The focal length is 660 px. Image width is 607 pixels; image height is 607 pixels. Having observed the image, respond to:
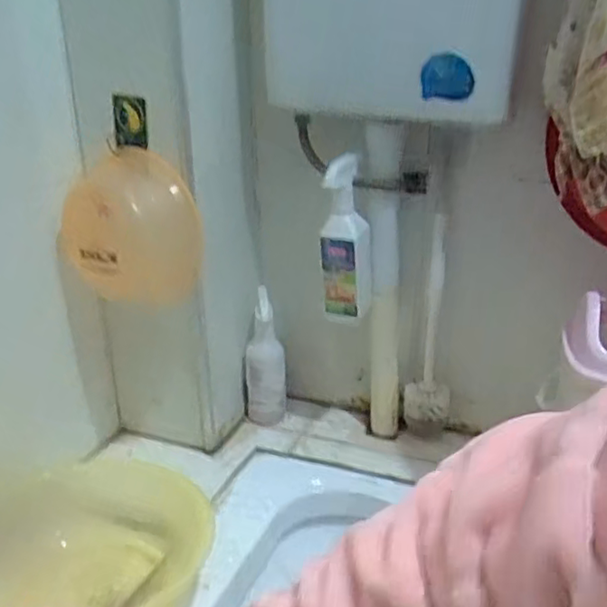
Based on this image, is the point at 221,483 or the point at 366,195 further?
the point at 221,483

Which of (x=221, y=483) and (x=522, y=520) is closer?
(x=522, y=520)

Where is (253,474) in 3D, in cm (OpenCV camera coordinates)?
(-8.0, 27.5, 104.9)

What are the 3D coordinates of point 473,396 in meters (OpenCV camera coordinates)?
(0.290, 0.159, 1.106)

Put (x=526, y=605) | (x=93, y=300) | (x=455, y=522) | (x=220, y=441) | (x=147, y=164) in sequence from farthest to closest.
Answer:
(x=220, y=441)
(x=93, y=300)
(x=147, y=164)
(x=455, y=522)
(x=526, y=605)

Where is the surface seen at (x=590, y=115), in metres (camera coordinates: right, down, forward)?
(0.277, -0.181, 0.630)

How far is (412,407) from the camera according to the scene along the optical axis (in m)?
1.11

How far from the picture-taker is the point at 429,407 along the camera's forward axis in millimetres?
1079

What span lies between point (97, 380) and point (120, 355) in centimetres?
6.2

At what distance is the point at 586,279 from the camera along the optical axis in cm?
101.2

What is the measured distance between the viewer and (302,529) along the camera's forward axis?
3.286 ft

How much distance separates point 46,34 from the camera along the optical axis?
0.87m

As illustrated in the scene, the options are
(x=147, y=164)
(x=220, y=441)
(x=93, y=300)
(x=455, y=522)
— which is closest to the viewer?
(x=455, y=522)

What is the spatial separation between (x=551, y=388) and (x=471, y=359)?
0.588 ft

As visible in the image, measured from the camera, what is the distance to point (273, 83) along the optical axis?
3.467 feet

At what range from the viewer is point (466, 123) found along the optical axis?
88.6 centimetres

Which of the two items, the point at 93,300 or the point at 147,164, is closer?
the point at 147,164

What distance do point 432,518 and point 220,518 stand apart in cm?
68.8

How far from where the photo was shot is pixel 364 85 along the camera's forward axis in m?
1.01

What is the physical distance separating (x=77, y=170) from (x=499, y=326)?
26.93 inches

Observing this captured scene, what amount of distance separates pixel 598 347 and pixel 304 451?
1.684ft

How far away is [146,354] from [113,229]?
24.5cm

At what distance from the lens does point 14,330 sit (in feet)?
3.38
